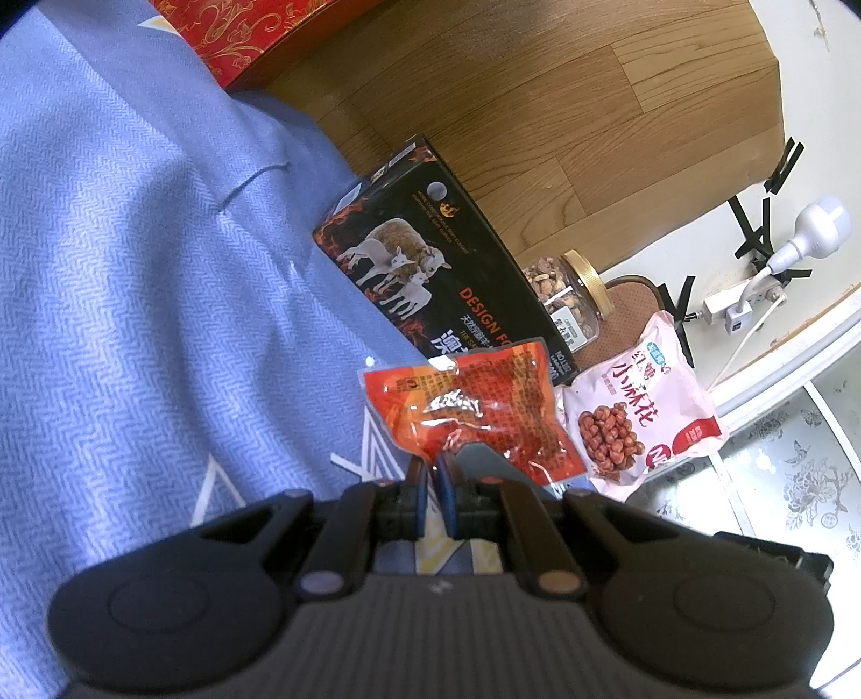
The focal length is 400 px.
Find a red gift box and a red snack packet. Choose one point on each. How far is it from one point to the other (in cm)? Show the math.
Red gift box: pixel (243, 54), depth ≈ 18.0 cm
Red snack packet: pixel (494, 399), depth ≈ 17.7 cm
Difference across the image ≈ 27.2 cm
Depth difference = 18.0 − 17.7 = 0.3 cm
Total distance = √(difference across the image² + depth difference²) = √(27.2² + 0.3²) = 27.2 cm
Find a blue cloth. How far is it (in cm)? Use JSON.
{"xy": [183, 346], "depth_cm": 10.4}
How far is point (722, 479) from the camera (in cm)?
62.1
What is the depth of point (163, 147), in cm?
11.5
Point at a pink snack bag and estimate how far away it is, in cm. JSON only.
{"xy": [638, 411], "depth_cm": 50.8}
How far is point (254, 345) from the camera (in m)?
0.131
